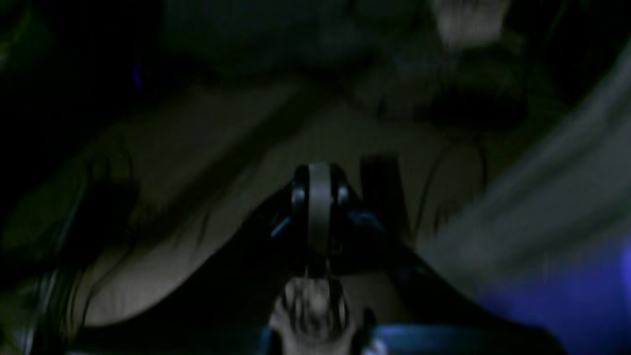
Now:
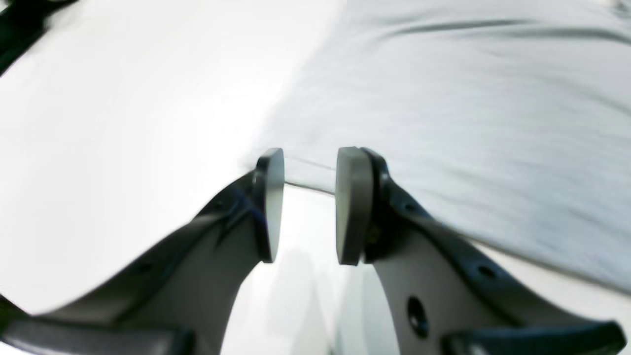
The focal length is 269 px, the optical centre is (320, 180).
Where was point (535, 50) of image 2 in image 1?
out of view
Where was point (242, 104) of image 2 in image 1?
out of view
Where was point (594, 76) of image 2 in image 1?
out of view
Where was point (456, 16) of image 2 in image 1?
out of view
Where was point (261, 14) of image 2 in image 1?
out of view
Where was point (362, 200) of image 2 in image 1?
moved
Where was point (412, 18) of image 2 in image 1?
out of view
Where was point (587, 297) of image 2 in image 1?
out of view
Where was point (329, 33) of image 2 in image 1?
out of view
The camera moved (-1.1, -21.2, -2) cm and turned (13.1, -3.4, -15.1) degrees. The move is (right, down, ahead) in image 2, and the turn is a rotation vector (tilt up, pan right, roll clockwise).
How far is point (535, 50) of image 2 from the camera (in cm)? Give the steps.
Match in image 1: out of view, so can't triangulate
Depth by eye: about 22.5 cm
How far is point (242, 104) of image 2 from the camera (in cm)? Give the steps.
Match in image 1: out of view, so can't triangulate
Depth by eye: about 20.0 cm
